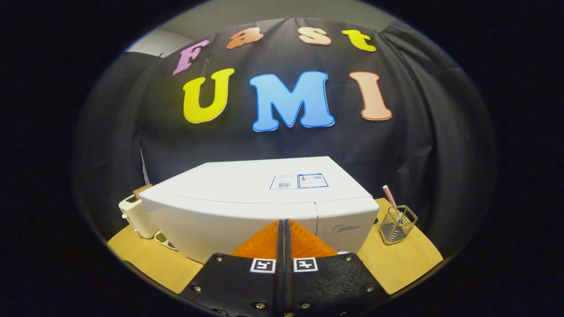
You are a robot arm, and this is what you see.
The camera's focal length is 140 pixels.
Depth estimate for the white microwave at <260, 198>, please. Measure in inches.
6.6 in
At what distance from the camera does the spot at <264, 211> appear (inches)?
5.4 in
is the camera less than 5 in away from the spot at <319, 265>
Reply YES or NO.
YES
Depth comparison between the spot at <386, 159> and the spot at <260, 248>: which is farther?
the spot at <386, 159>
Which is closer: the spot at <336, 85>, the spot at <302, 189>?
the spot at <302, 189>
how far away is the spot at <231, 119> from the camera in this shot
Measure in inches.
22.4 in
